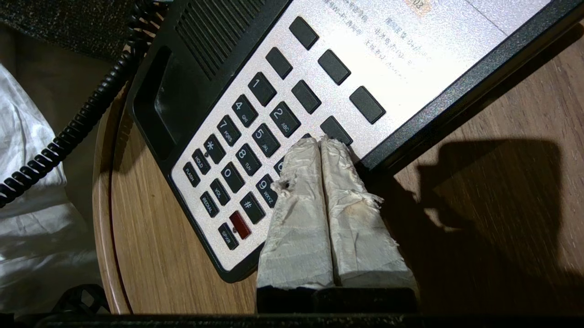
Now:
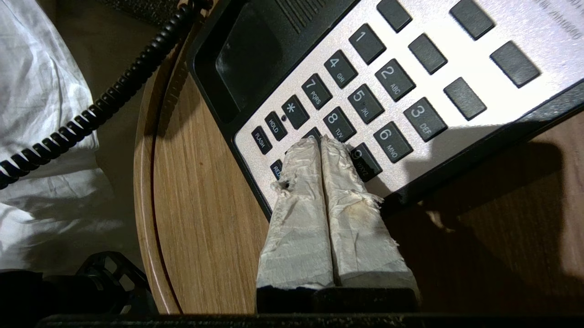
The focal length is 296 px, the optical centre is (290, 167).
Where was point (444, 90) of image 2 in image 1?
[321, 127]
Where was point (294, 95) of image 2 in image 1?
[212, 134]
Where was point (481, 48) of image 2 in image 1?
[343, 92]
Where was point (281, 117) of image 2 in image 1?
[204, 154]
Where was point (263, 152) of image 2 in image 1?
[194, 185]
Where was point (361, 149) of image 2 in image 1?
[265, 180]
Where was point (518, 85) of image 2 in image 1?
[371, 122]
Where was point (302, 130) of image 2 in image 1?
[221, 164]
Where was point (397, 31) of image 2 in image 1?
[282, 77]
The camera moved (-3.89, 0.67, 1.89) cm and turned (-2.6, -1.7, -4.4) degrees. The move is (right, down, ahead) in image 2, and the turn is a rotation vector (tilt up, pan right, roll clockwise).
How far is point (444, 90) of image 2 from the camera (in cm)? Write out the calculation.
Match in image 1: (321, 127)
Lens distortion: small
Corrected for the turn = (321, 127) rotated by (2.6, 1.7, 4.4) degrees = (334, 116)
Disparity in x = 334 - 444 = -110 px
Pixels from centre = 334 - 290 = 44 px
Depth = (focal length · move right - pixels from centre · move ahead) / disparity = (296 · (-3.89) - 44 · 1.89) / (-110) = (-1151.44 - 83.16) / (-110) = -1234.6 / (-110) = 11.2 cm
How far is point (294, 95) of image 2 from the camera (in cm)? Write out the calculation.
Match in image 1: (212, 134)
Lens distortion: small
Corrected for the turn = (212, 134) rotated by (2.6, 1.7, 4.4) degrees = (224, 115)
Disparity in x = 224 - 294 = -70 px
Pixels from centre = 224 - 290 = -66 px
Depth = (focal length · move right - pixels from centre · move ahead) / disparity = (296 · (-3.89) - (-66) · 1.89) / (-70) = (-1151.44 - (-124.74)) / (-70) = -1026.7 / (-70) = 14.7 cm
